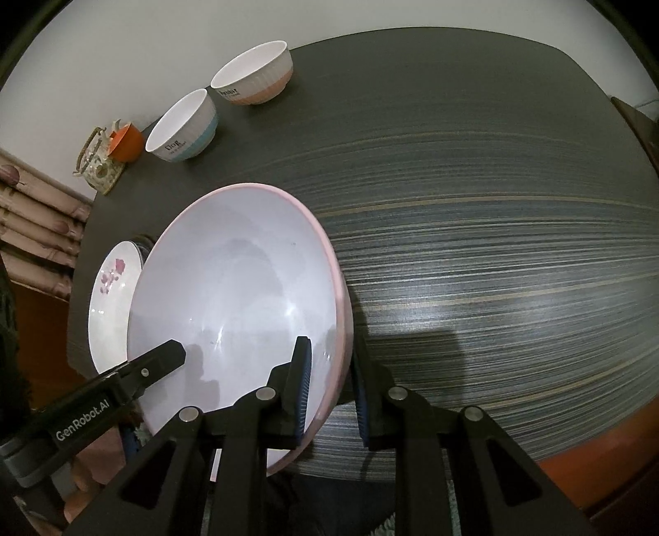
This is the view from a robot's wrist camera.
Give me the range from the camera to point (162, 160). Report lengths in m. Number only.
0.329
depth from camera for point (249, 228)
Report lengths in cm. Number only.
14.2
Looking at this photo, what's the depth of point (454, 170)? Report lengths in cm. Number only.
17.3
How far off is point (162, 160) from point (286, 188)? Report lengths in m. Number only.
0.297
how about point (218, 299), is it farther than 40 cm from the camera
No.
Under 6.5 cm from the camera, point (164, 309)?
No.
